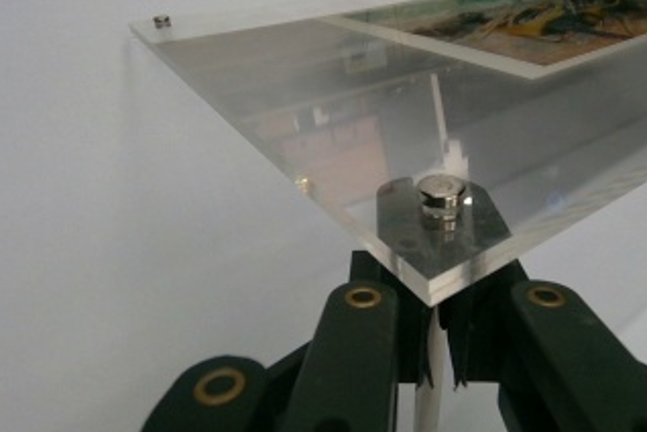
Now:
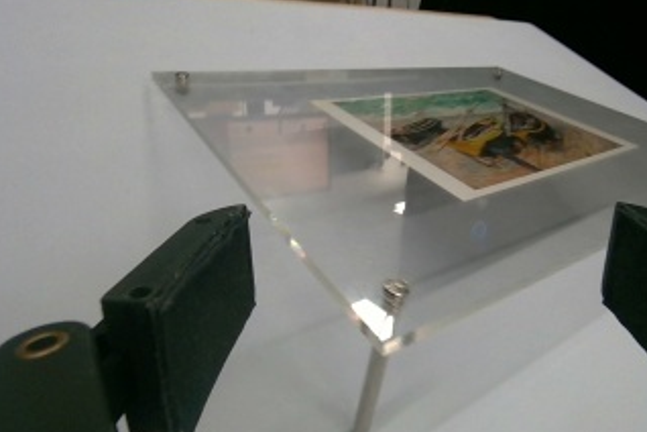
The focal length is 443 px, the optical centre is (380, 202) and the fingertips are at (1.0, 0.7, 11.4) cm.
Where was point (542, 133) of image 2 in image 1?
[620, 6]
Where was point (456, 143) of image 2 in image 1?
[507, 28]
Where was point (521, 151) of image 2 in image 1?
[598, 24]
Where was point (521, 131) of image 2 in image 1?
[591, 7]
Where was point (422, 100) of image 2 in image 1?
[454, 0]
